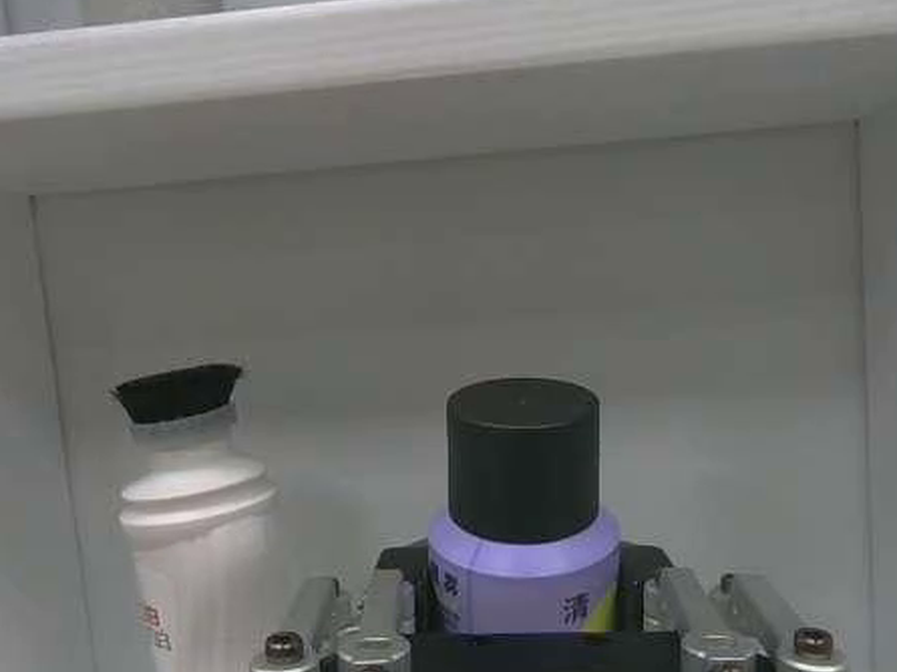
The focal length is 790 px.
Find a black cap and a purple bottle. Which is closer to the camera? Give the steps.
Black cap: pixel (180, 393), depth: about 19.6 cm
Purple bottle: pixel (523, 544), depth: about 17.5 cm
Compare the depths: 17.5 < 19.6
Closer to the camera: purple bottle
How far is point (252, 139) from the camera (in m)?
0.209
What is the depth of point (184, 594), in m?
0.193
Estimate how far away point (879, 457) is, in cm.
24.5
